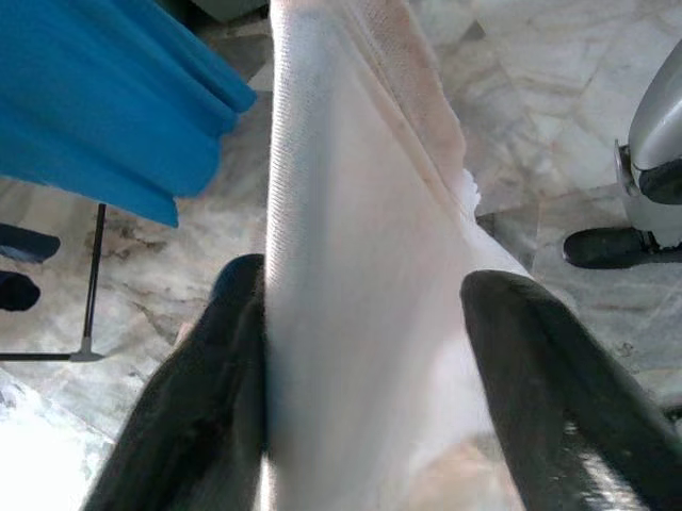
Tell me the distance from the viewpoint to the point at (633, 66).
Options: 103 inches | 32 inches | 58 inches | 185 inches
32 inches
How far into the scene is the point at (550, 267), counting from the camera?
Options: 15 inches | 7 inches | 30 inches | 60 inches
30 inches
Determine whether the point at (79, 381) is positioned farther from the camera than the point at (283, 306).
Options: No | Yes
Yes
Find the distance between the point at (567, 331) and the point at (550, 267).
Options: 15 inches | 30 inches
30 inches
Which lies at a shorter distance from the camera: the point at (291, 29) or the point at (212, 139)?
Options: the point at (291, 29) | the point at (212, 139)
the point at (291, 29)
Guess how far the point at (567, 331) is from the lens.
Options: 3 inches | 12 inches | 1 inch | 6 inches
3 inches
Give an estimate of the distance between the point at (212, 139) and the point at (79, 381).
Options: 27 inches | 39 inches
27 inches
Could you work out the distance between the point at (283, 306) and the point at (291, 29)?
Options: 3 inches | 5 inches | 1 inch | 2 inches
2 inches
